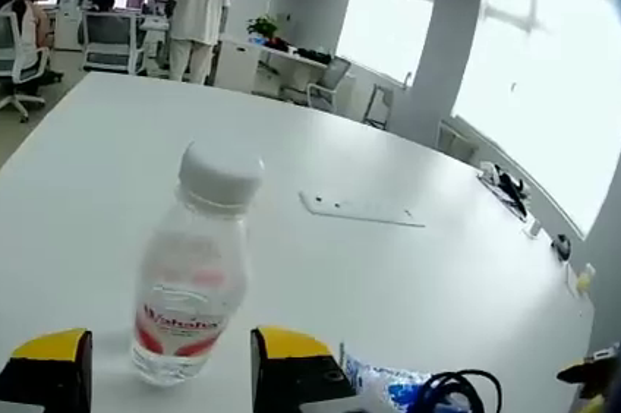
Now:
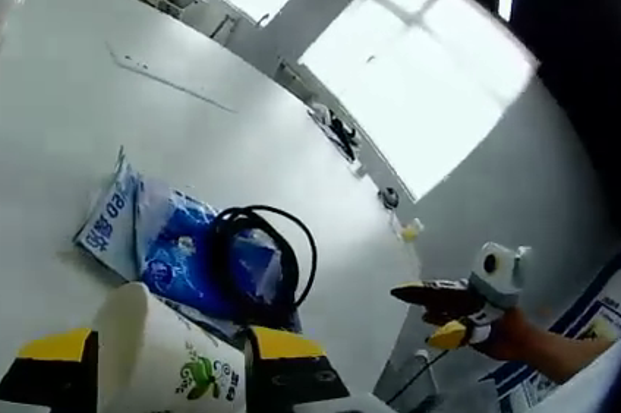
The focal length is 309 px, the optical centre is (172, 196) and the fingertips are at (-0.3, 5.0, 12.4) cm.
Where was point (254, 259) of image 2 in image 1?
out of view
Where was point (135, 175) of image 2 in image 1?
[350, 366]
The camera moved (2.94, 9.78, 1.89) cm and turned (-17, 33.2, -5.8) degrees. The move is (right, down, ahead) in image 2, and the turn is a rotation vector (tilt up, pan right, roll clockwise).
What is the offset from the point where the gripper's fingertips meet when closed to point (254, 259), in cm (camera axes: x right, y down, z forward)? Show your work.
Match in image 1: out of view, so can't triangulate
Depth by eye ≈ 26.2 cm
Right of the camera ≈ 7.2 cm
Down from the camera ≈ 5.6 cm
From the fingertips = (right, down, depth) - fingertips = (7.2, 5.6, 26.2) - (-0.3, 5.0, 12.4) = (7.5, 0.6, 13.8) cm
Between the fingers? no
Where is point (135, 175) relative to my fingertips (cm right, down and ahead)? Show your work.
Match in image 1: (350, 366)
Lens distortion: too large to triangulate
Depth by eye ≈ 26.1 cm
Right of the camera = (x - centre x) × depth / focal length = (135 - 172) × 26.1 / 309 = -3.1 cm
Down from the camera = (y - centre y) × depth / focal length = (175 - 196) × 26.1 / 309 = -1.8 cm
From the fingertips = (right, down, depth) - fingertips = (-3.1, -1.8, 26.1) - (-0.3, 5.0, 12.4) = (-2.8, -6.8, 13.7) cm
Between the fingers? no
